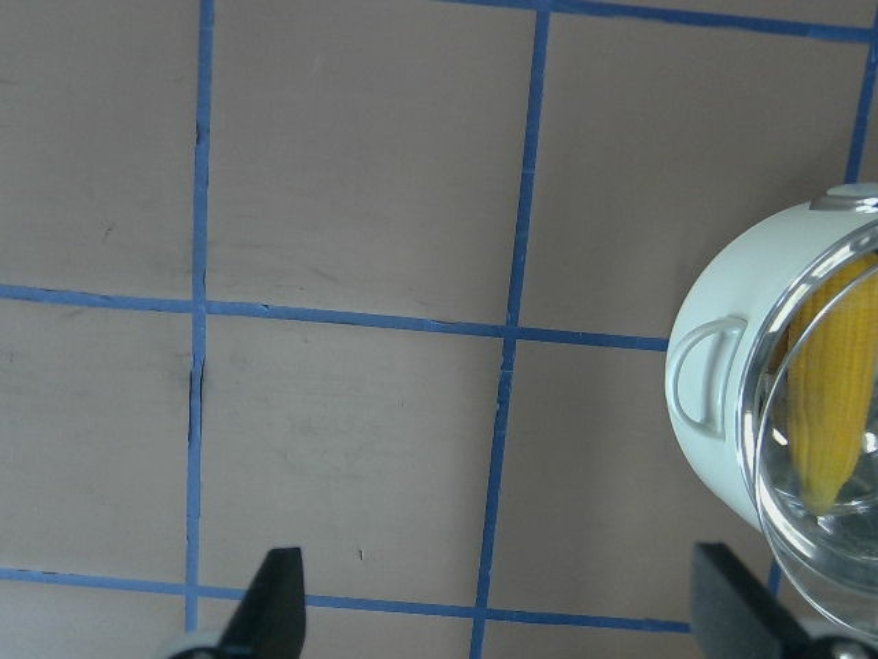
Prompt: What left/right and up/down correction puts the corn at (830,380) dead ahead of the jaws?
[A] 235 millimetres left, then 0 millimetres up
[B] 235 millimetres right, then 0 millimetres up
Response: B

Prompt: Compute the distance along the gripper's forward axis from the finger tips to the corn at (830,380).
[A] 379 millimetres
[B] 245 millimetres
Response: B

